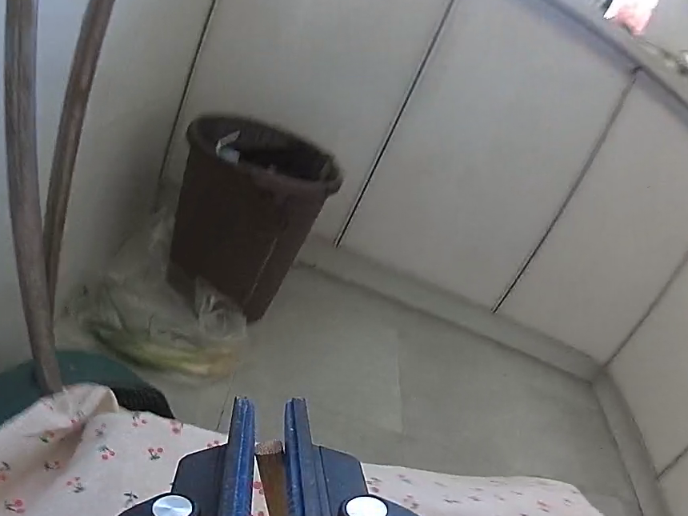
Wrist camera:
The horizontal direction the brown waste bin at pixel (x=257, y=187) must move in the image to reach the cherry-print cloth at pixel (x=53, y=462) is left.
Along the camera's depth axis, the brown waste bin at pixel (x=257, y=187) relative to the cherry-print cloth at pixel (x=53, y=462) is farther.
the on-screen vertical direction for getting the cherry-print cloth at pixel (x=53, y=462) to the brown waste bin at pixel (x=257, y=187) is up
